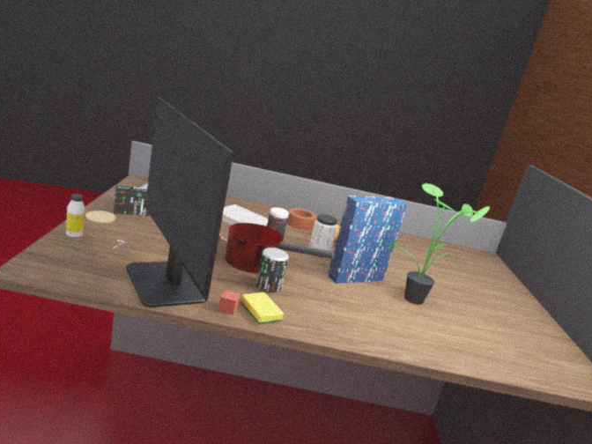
**the depth at the box at [366, 239]? Use meters. Leave out the unit.**
1.51

**If you measured from the camera, would pixel [207, 418] or the can at [271, 270] be closer?**
can at [271, 270]

**please estimate depth for pixel [206, 379]
Use meters. Leave out the unit.**
2.34

**Would you say the bottle at [75, 217] sits under 0.6 meters away from the camera? Reply YES or NO.**
NO

